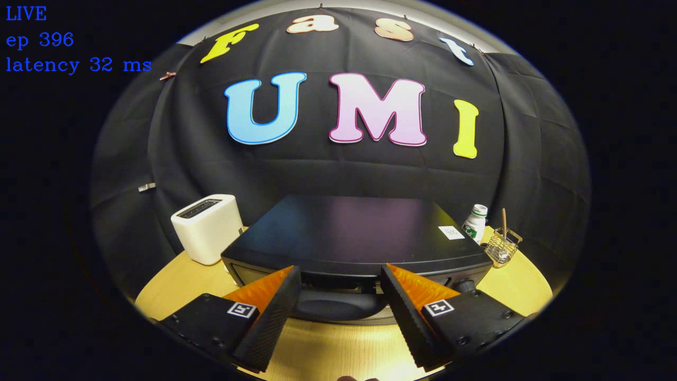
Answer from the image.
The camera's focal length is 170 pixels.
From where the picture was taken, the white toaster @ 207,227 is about 31.6 cm away.
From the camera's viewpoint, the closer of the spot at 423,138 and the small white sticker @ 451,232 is the small white sticker @ 451,232.
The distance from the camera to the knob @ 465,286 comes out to 13.9 cm.
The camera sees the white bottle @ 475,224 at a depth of 30.3 cm.
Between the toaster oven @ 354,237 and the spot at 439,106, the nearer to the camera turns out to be the toaster oven @ 354,237.
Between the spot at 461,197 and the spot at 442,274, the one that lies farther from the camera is the spot at 461,197.
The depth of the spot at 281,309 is 8.2 cm.
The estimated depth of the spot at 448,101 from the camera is 52.0 cm.
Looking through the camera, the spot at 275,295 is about 8.8 cm away.
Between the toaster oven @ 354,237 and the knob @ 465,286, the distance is 16.0 cm.
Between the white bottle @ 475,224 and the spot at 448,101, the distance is 59.8 cm.
